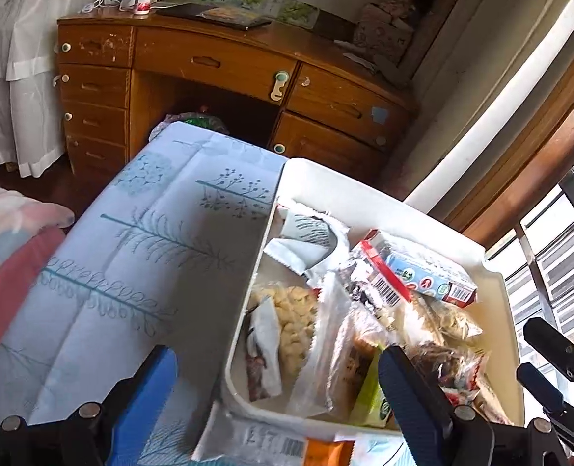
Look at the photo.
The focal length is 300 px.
**Question:** Between the white bin located at (373, 198) and the orange-ended packet located at (314, 463), what's the distance (millimeters)?
**Answer:** Best guess: 268 mm.

**Question:** Between the white torn wrapper located at (305, 232) and the tree-print cloth located at (158, 242), what's the distance (millimeters)?
**Answer:** Best guess: 151 mm.

**Question:** Between the wooden desk located at (227, 75) and the small green packet located at (369, 401), what's the distance (millimeters)?
**Answer:** Best guess: 835 mm.

**Question:** Between the surface at (103, 267) and the surface at (392, 181), what's the distance (millimeters)?
**Answer:** Best guess: 720 mm.

